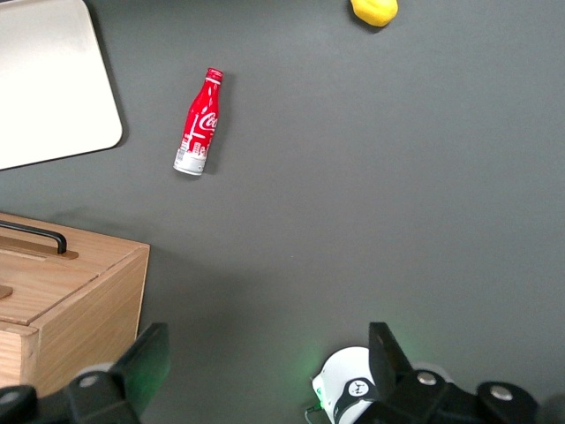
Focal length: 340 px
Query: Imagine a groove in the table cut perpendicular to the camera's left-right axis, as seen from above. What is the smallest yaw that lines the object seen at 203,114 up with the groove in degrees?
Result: 21°
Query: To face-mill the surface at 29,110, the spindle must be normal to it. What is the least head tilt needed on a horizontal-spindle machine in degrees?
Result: 89°
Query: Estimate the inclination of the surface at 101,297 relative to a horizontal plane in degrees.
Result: 87°
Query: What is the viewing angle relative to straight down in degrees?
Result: 11°
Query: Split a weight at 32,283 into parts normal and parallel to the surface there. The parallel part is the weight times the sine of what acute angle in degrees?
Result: 88°
